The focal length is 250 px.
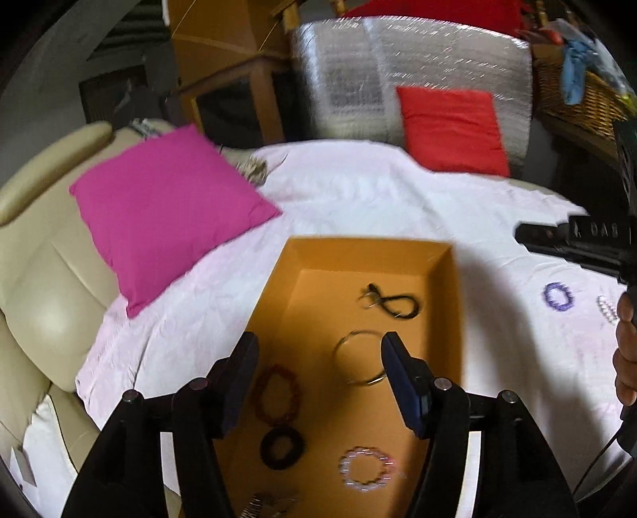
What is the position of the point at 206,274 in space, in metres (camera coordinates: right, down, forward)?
(-0.198, 0.002, 0.406)

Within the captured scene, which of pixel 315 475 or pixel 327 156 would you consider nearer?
pixel 315 475

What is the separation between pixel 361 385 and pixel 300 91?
1.080 metres

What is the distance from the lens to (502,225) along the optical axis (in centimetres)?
36.7

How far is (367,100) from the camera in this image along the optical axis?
0.809 meters

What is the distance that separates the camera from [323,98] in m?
0.844

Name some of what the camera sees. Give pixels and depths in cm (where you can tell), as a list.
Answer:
- wicker basket (597, 108)
- red cushion (454, 130): 65.3 cm
- white sheet (358, 191): 54.5 cm
- cardboard box (215, 24)
- magenta cushion (167, 207): 39.2 cm
- cream sofa (36, 255)

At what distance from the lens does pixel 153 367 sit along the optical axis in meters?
0.277

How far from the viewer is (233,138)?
2.800 ft

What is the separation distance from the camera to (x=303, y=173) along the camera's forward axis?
0.593 meters

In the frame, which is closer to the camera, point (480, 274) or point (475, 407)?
point (475, 407)

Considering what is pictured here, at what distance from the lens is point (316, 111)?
0.892 m

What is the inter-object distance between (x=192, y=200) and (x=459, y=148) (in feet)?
2.681

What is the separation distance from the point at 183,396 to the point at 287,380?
0.187 metres

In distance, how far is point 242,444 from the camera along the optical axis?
0.193 m

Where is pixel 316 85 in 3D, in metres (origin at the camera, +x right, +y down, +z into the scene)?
(-0.006, -0.784, 0.804)

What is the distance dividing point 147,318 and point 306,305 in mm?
291

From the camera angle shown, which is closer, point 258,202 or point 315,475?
point 315,475
